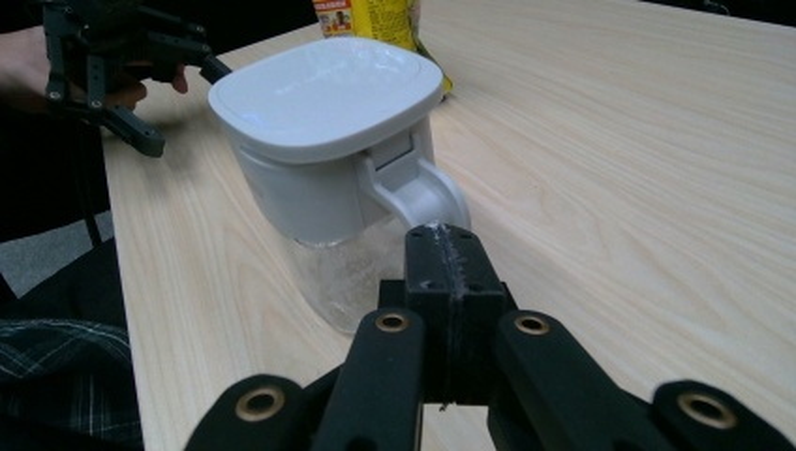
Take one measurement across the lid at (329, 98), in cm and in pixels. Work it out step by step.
Real size: about 7.6 cm
Edge pixels: (236, 129), (432, 64)
Size in the image = sqrt((432 - 236)^2 + (129 - 64)^2) = 206 px
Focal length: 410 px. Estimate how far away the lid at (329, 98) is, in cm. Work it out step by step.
Depth = focal length * real size / size in the image = 410 * 7.6 / 206 = 15.1 cm
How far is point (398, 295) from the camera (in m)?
0.091
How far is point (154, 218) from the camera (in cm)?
29.8
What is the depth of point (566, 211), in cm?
24.7
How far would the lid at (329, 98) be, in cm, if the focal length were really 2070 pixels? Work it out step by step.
Depth = focal length * real size / size in the image = 2070 * 7.6 / 206 = 76.4 cm
